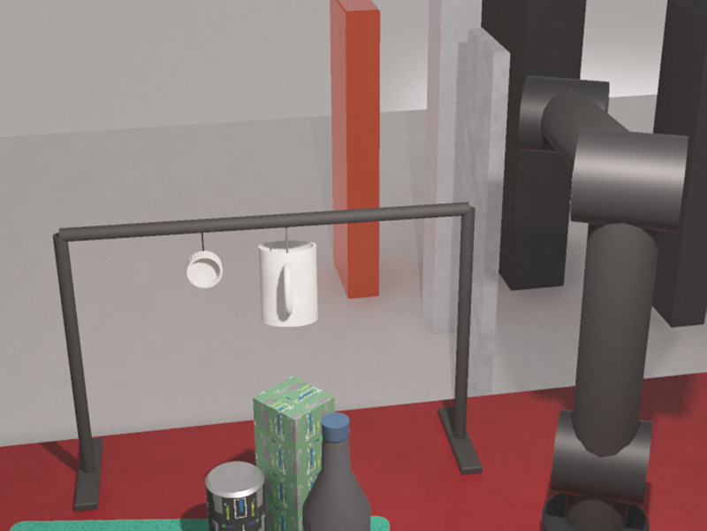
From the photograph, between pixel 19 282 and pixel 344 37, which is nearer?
pixel 344 37

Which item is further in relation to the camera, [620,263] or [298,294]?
[298,294]

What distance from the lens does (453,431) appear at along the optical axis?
174.3 cm

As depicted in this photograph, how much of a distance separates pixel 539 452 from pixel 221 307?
2462 mm

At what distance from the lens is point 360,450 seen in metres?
1.738

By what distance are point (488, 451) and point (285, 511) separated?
1.185 ft

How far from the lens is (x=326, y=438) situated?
4.136ft

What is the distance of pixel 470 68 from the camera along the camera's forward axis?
2955mm

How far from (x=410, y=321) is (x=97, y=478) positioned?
2388 mm

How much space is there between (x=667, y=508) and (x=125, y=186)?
3793mm

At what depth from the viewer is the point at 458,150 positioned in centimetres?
363.8

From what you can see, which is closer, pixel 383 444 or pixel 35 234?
pixel 383 444

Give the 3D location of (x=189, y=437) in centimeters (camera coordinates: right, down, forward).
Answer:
(-24.4, 25.5, 177.1)

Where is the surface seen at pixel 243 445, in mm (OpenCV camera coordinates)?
(-162, 264, 1752)

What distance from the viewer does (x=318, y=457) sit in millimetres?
1494

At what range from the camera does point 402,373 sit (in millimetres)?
3686

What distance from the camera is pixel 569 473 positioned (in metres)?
1.463
